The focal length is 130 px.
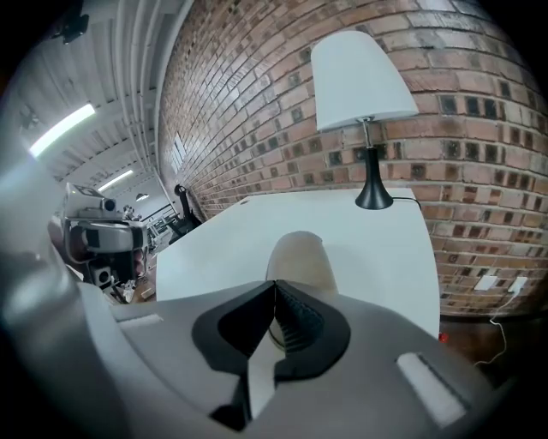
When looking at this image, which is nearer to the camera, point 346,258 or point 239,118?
point 346,258

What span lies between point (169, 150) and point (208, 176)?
1.46m

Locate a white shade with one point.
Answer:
(360,81)

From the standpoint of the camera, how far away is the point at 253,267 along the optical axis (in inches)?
9.64

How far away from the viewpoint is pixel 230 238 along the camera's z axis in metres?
0.39

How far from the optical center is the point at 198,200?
1.76m

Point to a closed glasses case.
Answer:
(299,253)

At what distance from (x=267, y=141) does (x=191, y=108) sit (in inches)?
33.41

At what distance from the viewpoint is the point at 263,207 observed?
1.730 feet

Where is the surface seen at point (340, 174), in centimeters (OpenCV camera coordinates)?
(22.4, -14.8, 40.6)

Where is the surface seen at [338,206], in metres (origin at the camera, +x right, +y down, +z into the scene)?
(0.176, -0.032, 0.337)

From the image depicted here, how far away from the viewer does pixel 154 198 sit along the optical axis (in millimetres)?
3623

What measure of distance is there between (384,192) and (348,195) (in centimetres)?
12.1

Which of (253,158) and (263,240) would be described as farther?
(253,158)

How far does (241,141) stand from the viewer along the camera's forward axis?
24.23 inches

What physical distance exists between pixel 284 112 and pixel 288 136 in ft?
0.30

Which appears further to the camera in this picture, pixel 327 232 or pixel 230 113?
pixel 230 113

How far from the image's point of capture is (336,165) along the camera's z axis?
1.308 ft

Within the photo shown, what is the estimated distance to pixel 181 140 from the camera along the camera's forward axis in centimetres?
113.7
